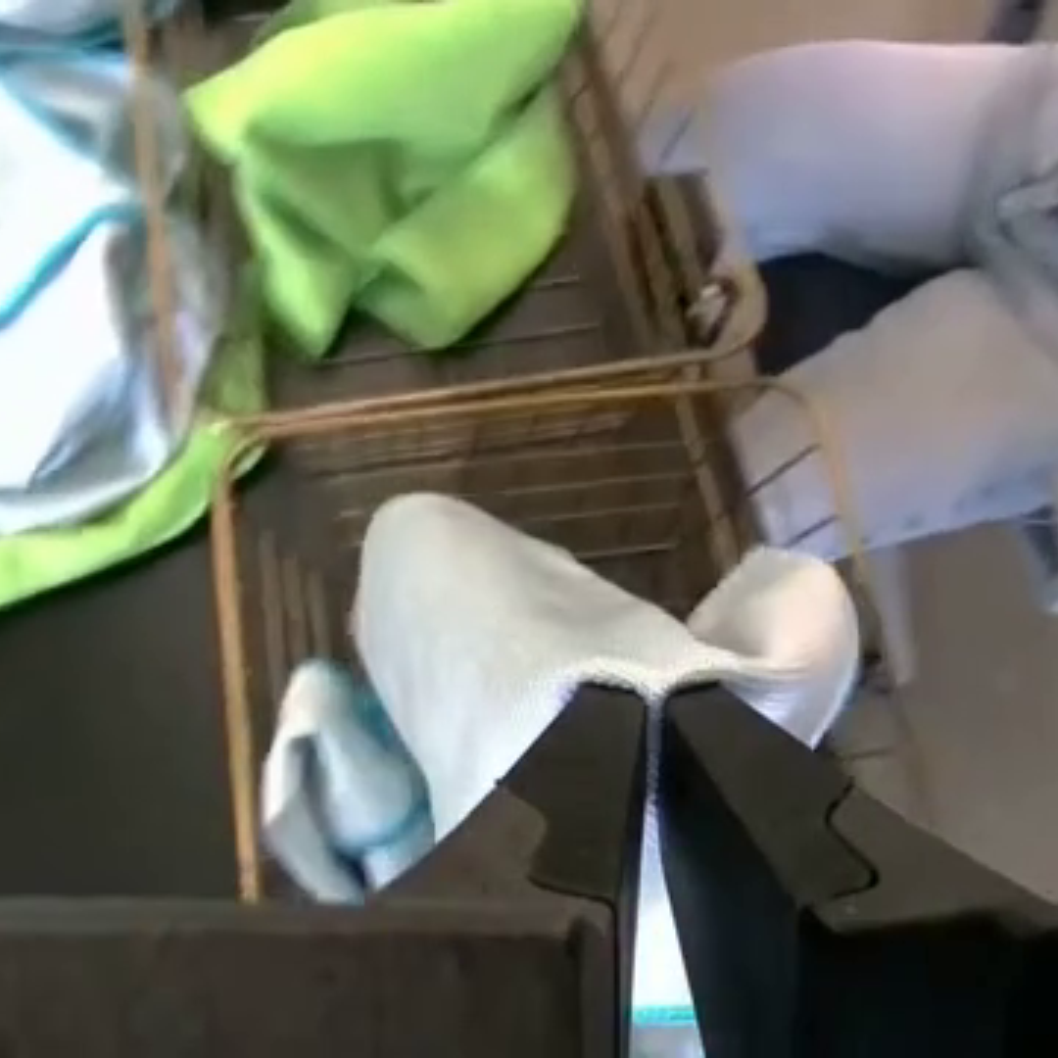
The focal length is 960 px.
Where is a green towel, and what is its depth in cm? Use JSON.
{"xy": [380, 121], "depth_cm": 43.9}
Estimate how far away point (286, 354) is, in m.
0.462
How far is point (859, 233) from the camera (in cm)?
82.5
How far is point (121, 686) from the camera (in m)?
0.413
